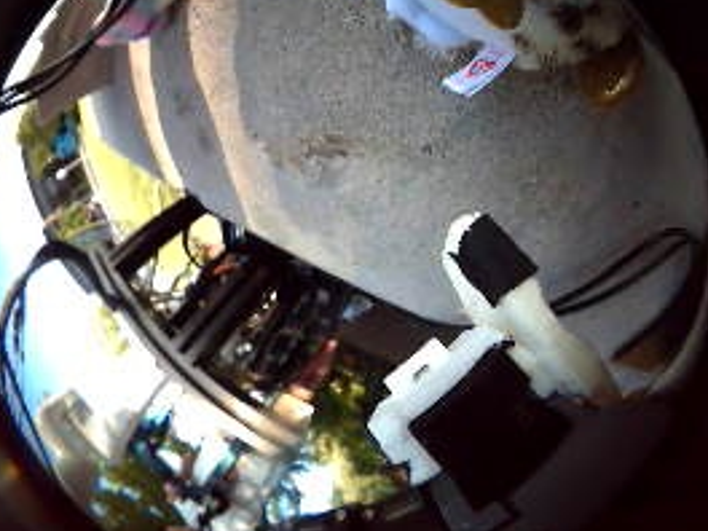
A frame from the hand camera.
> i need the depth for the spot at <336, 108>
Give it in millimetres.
87 mm
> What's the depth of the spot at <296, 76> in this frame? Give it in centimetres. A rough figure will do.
8 cm
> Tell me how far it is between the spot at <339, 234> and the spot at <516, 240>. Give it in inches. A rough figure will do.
5 in
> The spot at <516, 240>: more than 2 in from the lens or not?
yes
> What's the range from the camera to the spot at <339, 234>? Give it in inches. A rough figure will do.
6 in
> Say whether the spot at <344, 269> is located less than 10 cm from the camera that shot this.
no
